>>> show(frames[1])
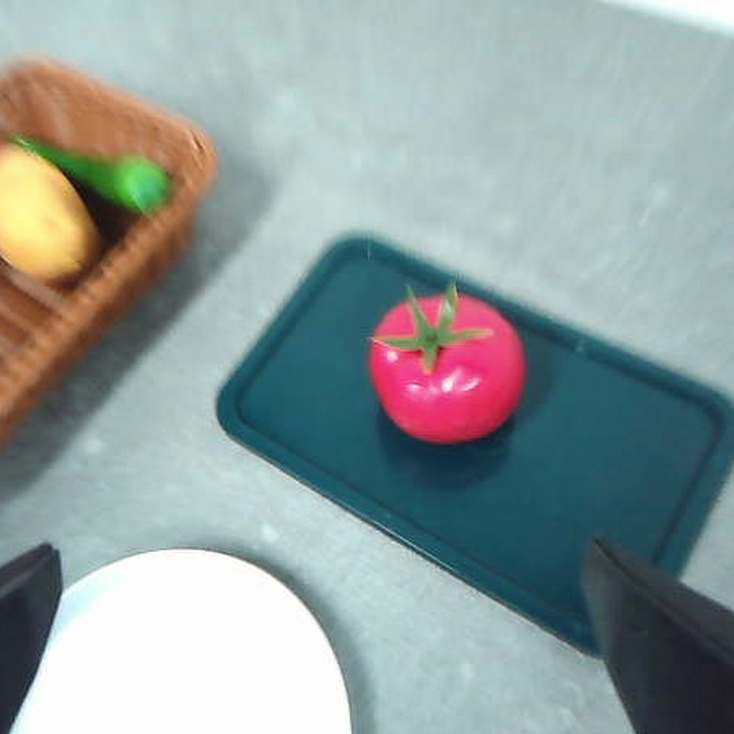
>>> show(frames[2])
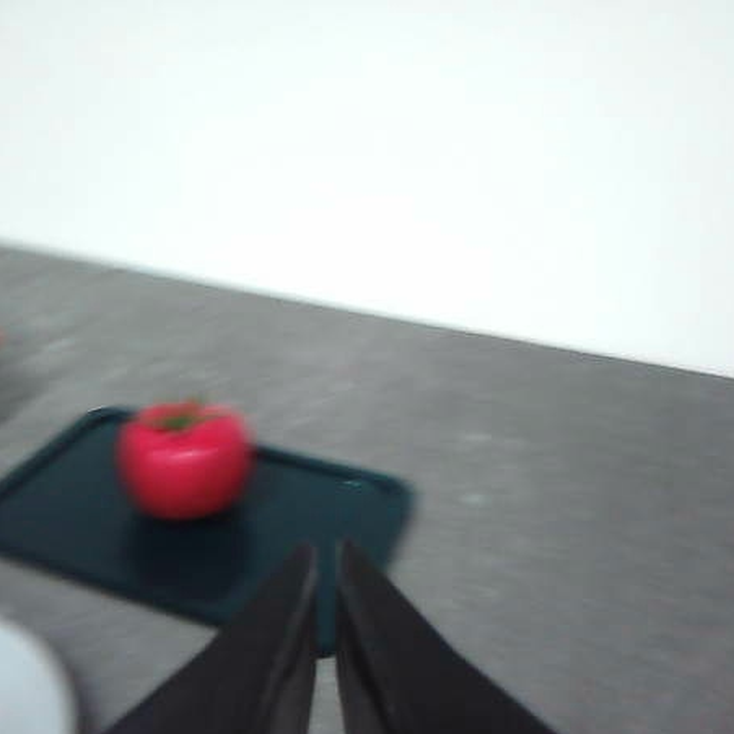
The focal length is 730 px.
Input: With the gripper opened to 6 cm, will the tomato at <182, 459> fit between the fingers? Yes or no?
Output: no
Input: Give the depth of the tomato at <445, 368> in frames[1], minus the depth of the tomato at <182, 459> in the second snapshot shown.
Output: -8.0 cm
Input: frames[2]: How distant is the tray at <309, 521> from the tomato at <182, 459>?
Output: 9.6 cm
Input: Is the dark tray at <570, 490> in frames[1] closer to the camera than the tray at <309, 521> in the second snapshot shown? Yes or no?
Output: yes
